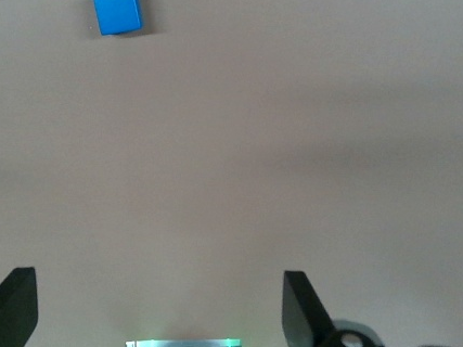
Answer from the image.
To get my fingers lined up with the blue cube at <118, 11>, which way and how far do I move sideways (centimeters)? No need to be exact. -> 7 to the left
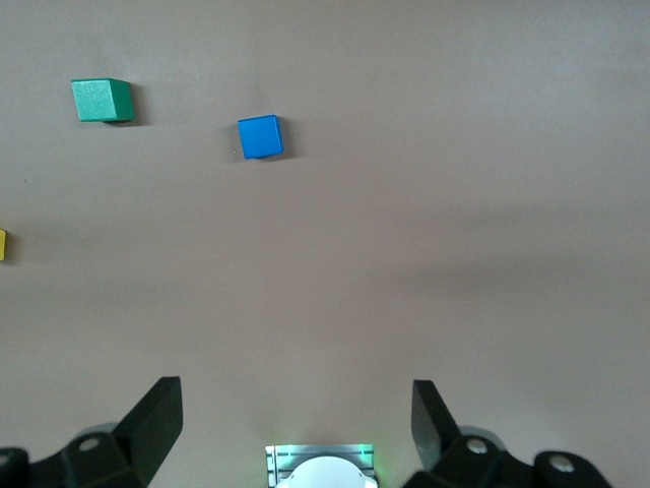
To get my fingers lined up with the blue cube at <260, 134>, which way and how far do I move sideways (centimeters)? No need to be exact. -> 7 to the left
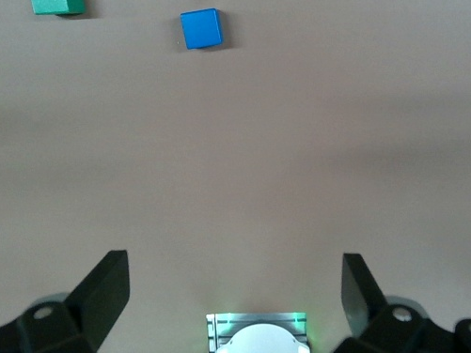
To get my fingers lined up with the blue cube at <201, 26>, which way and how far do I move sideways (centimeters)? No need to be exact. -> 7 to the left
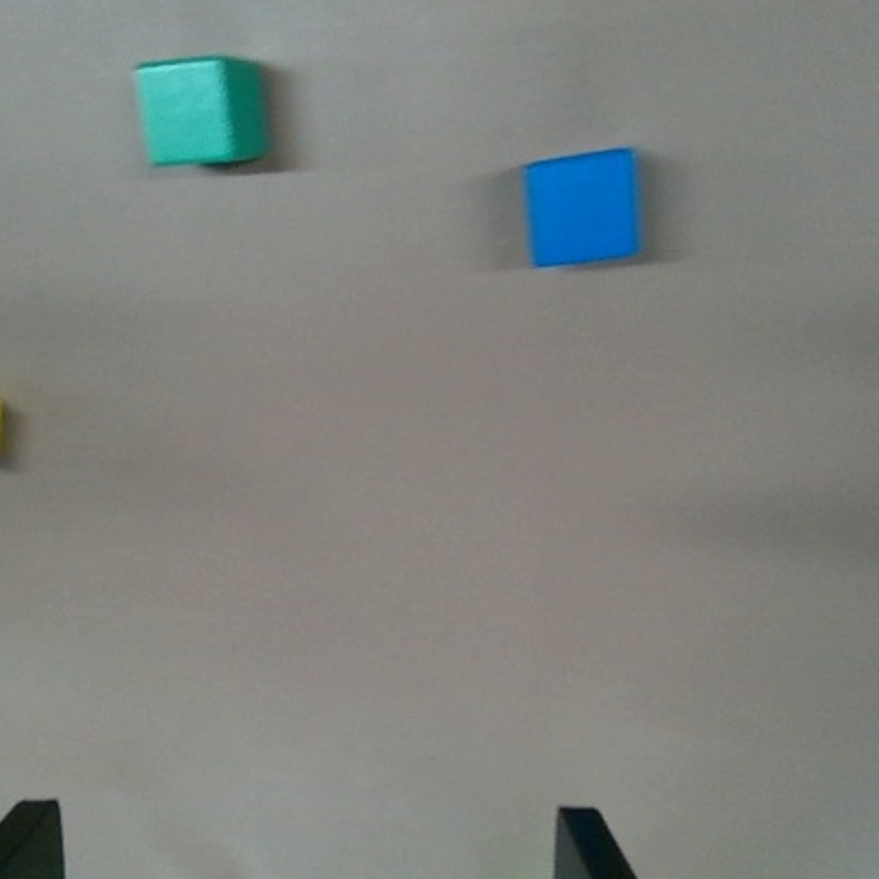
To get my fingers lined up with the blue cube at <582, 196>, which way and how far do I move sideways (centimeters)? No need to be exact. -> 11 to the right
